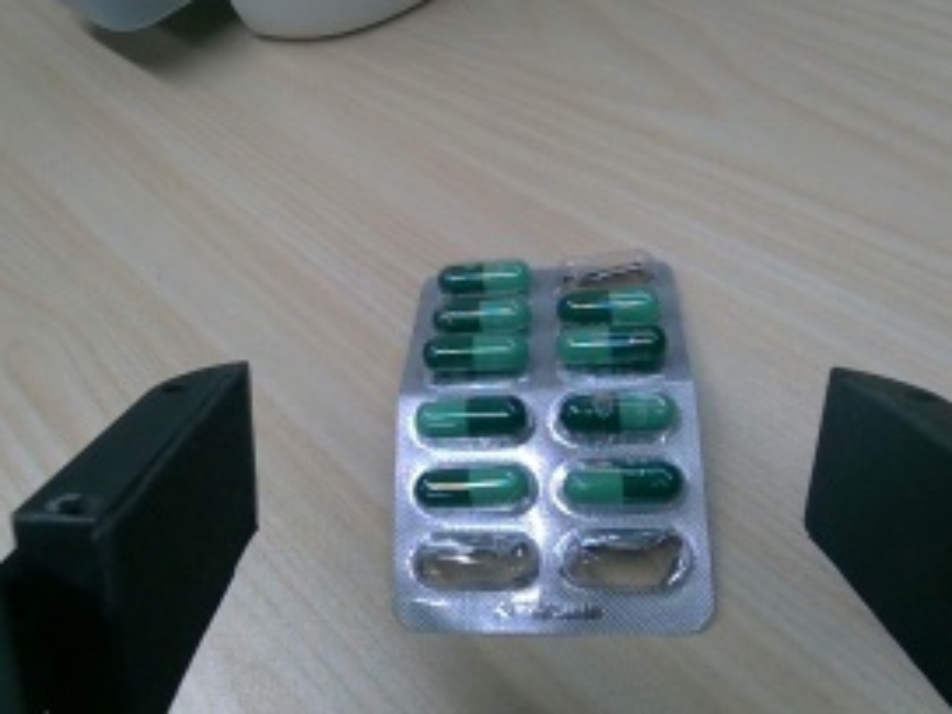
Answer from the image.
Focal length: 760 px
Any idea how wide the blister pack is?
The span of the blister pack from edge to edge is 2.2 in.

